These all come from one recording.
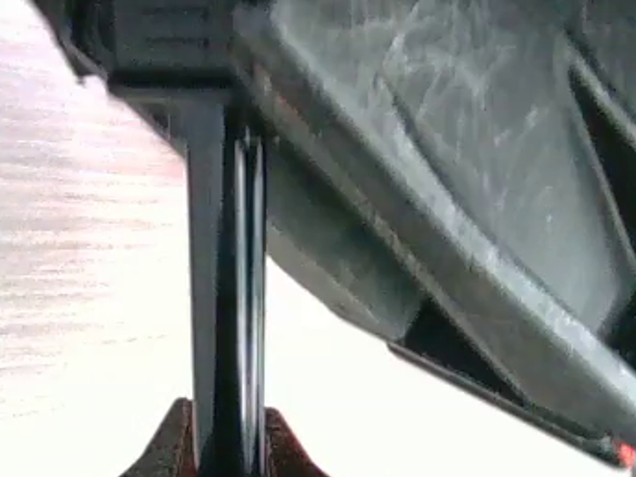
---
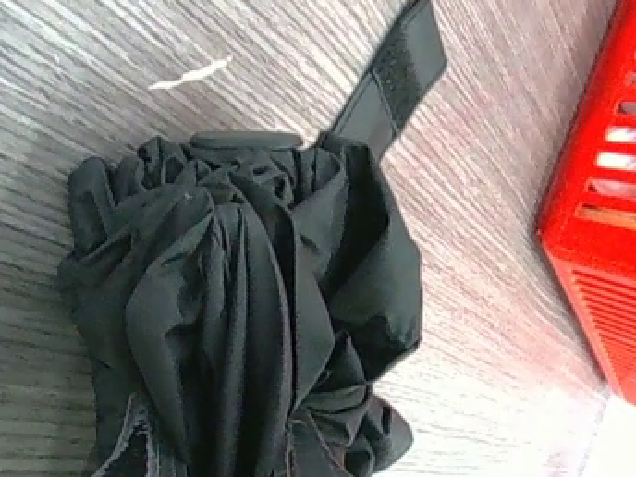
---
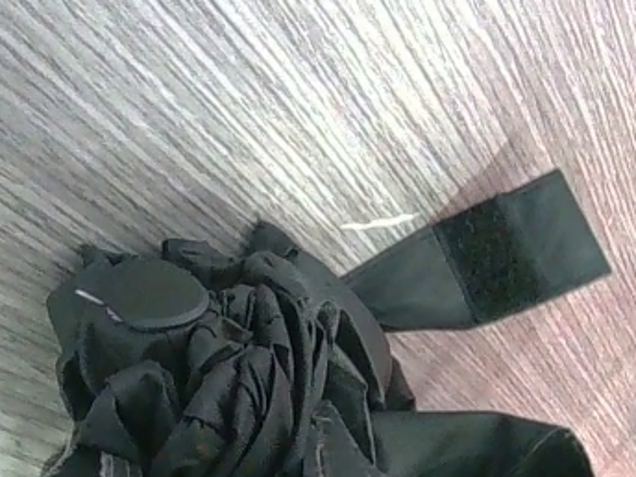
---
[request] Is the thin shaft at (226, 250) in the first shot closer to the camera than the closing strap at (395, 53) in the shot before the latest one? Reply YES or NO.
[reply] YES
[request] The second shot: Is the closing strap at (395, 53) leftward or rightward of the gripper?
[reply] right
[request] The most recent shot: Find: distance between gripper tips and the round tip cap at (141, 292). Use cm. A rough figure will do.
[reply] 4
